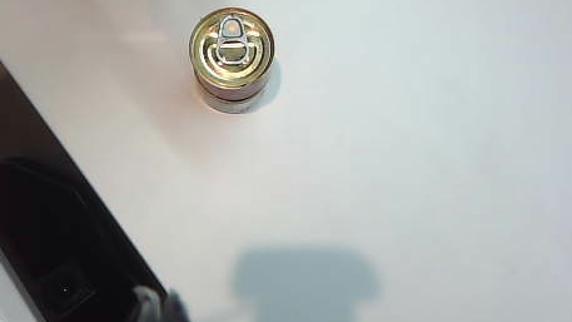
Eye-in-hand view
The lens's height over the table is 0.411 metres.
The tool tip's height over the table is 0.309 metres.
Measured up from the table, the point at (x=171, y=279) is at 0.000 metres.
